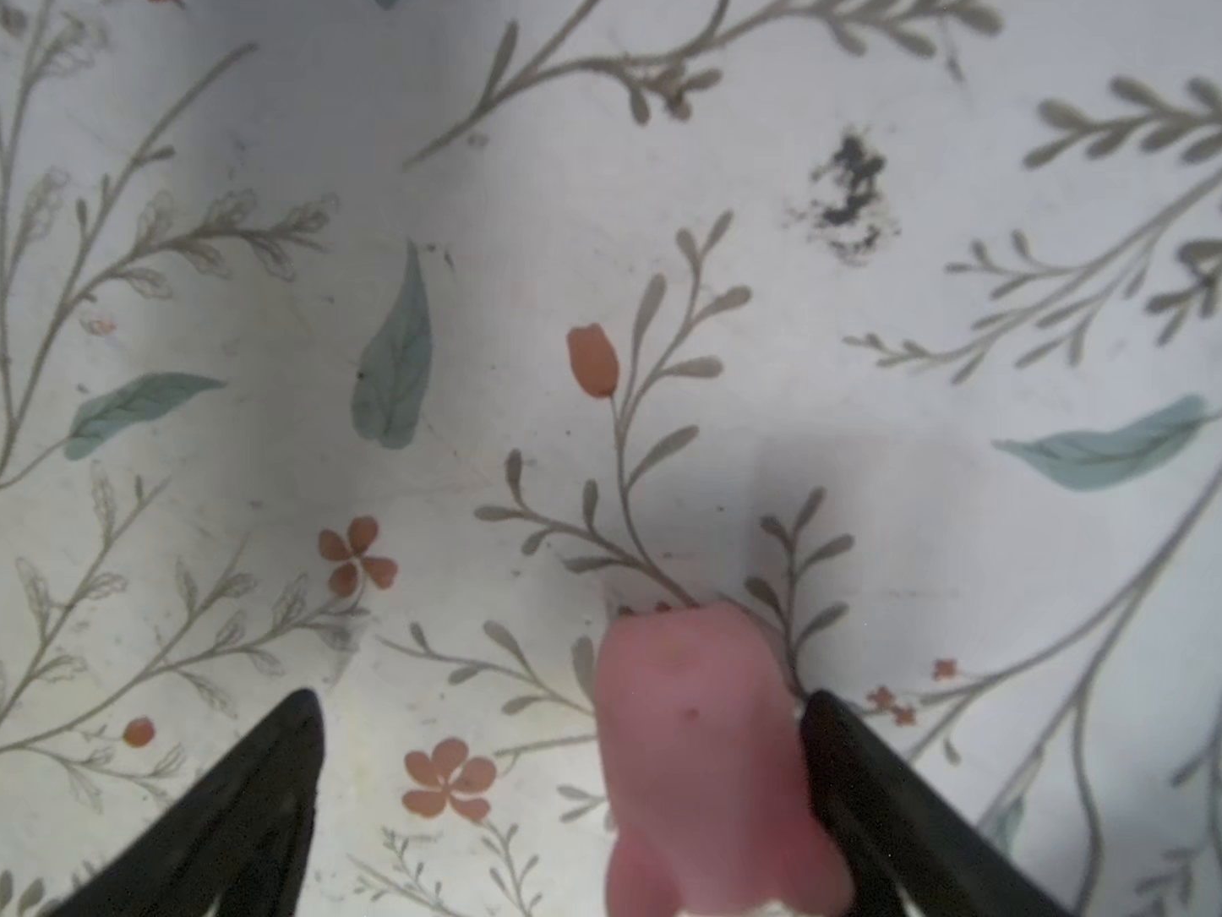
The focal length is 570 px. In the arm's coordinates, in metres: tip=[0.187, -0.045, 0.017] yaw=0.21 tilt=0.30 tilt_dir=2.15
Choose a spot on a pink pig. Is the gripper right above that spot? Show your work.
Pink pig: at (723, 844)
Where the gripper would land: (561, 682)
Gap right in the picture ≈ 0.024 m
Gap up in the picture ≈ -0.002 m
Picture right, in the arm's axes = (cos(yaw), sin(yaw)) = (cos(0.21), sin(0.21)) = (0.978, 0.208)
Picture up, in the arm's axes = (-sin(yaw), cos(yaw)) = (-0.208, 0.978)
Move = gap right · picture right + gap up · picture up = 0.024 · (0.978, 0.208) + (-0.002) · (-0.208, 0.978) = (0.024, 0.003) m
Goal = tip + move = (0.187, -0.045) + (0.024, 0.003) = (0.211, -0.042) m
Length of the move = √(0.024² + 0.003²) = 0.024 m
Lined up (within 0.02 m)? 0.024 ≥ 0.02, so no
